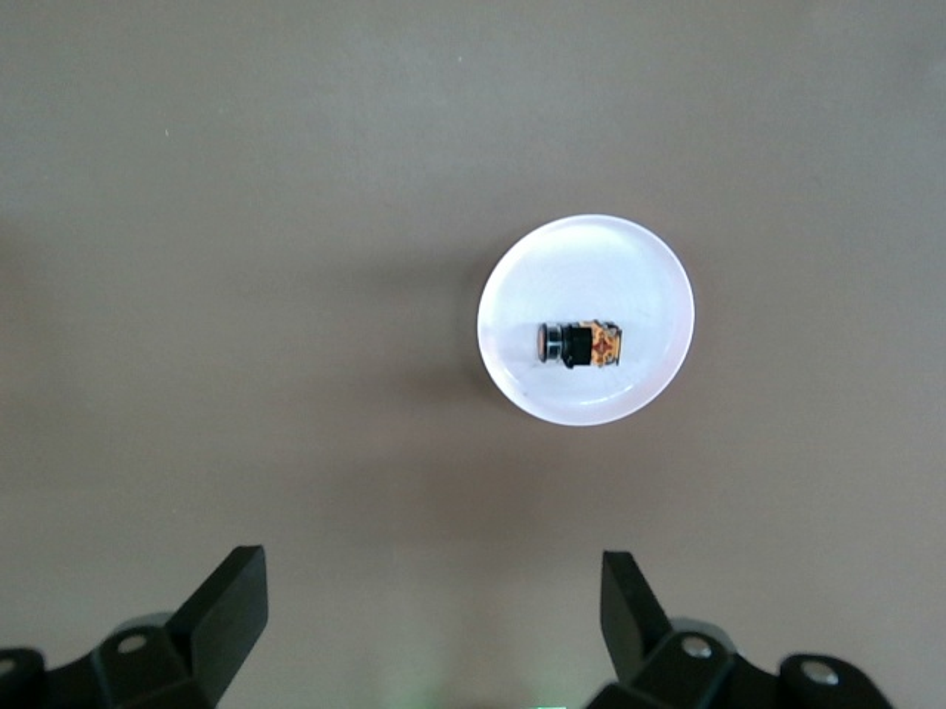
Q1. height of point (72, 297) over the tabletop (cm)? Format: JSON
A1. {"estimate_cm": 0.0}

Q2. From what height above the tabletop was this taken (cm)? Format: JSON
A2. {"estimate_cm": 49.4}

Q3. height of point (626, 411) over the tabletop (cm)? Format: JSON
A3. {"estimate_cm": 1.7}

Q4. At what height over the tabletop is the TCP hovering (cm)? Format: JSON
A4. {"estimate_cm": 35.5}

